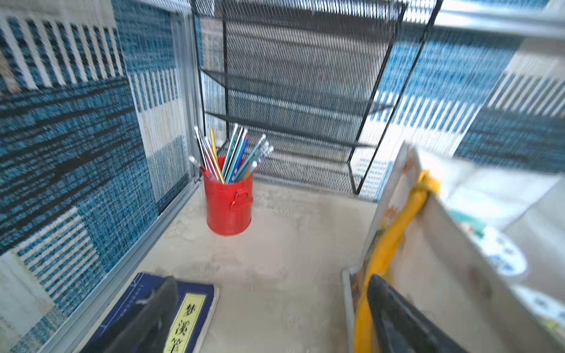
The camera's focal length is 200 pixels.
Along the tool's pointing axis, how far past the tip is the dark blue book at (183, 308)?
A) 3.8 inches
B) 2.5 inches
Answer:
A
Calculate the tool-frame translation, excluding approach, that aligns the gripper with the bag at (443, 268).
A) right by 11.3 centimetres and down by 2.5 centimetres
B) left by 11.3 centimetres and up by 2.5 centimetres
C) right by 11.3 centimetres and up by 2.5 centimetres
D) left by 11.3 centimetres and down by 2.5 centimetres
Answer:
A
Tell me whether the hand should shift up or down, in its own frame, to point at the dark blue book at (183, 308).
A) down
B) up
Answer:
A
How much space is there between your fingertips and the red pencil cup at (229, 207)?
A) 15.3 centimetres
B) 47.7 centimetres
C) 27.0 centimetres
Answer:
C
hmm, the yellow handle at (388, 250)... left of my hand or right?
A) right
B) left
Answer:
A
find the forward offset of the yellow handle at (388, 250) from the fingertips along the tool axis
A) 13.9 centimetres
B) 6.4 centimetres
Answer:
B
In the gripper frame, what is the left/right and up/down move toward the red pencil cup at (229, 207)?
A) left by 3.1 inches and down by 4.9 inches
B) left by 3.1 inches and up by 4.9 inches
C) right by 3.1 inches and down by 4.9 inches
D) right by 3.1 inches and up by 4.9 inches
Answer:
A
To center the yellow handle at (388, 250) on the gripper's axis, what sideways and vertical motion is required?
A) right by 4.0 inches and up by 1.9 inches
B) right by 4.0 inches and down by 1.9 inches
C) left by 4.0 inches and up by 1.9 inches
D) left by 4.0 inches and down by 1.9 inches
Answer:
B
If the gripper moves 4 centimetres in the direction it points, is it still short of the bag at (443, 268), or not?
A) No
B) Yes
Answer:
A
